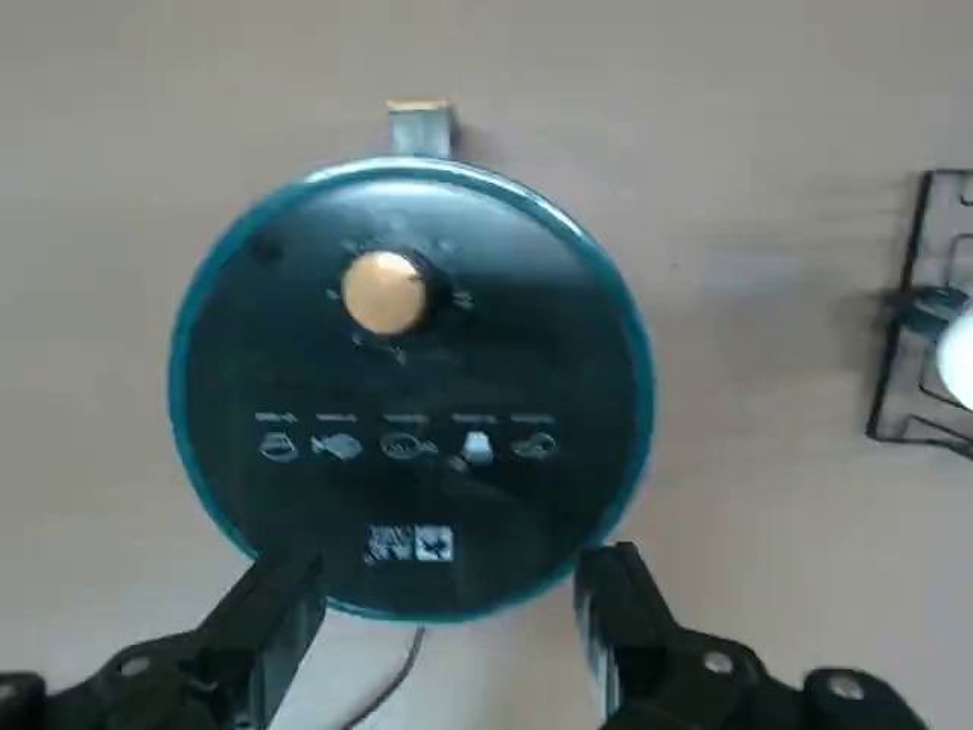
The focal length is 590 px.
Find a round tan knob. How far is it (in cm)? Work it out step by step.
Pixel: (383, 288)
Endpoints: (342, 292), (426, 292)
Size in the image = 426 - 342 = 84 px
Physical size ≈ 3.1 cm
Depth = focal length * physical size / size in the image = 590 * 3.1 / 84 = 21.8 cm
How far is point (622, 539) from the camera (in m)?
0.551
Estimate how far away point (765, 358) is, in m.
0.507
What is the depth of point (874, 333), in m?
0.499
